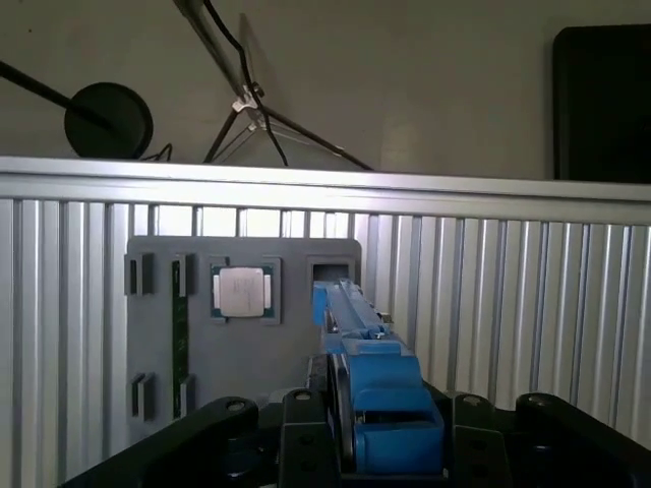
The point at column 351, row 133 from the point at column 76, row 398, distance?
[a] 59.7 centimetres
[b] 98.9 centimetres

b

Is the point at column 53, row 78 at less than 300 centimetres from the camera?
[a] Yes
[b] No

a

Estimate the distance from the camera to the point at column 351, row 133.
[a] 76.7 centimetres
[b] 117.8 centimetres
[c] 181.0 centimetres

b

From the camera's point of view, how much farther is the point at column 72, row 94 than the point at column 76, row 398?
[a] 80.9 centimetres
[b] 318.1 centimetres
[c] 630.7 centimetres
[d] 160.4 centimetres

a

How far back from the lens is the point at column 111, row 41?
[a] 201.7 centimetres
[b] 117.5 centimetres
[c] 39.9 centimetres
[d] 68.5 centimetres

b

